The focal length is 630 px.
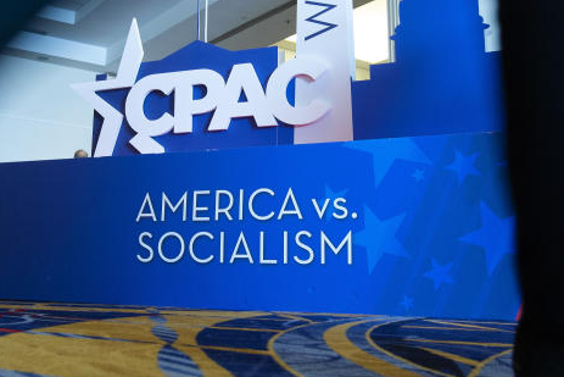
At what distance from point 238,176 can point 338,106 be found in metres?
1.31

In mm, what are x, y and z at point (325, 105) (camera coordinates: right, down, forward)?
(248, -484, 3644)

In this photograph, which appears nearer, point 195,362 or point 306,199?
point 195,362

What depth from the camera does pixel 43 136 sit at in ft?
37.2

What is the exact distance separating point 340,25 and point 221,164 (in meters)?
1.95

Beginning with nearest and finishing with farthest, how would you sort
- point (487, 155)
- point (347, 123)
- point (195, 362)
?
point (195, 362), point (487, 155), point (347, 123)

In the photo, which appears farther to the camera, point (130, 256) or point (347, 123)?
point (347, 123)

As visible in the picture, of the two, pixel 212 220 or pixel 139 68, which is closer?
pixel 212 220

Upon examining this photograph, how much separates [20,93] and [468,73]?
9.87 meters

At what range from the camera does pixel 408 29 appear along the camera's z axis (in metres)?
3.67

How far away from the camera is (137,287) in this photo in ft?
8.73

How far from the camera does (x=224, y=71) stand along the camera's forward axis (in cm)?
381

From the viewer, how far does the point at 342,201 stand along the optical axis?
98.7 inches

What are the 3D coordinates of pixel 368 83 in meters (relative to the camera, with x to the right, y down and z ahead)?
(0.49, -0.60, 3.59)

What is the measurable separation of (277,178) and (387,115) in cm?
120

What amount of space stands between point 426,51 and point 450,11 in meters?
0.38

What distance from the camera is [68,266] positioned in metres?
2.76

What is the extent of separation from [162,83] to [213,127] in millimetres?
478

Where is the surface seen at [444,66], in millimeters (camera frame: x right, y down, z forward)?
(883, -676, 3496)

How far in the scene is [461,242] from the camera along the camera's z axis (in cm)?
236

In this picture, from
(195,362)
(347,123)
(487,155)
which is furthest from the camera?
(347,123)

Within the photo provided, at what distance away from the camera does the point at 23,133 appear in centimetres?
1108

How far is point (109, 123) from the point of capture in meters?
4.07
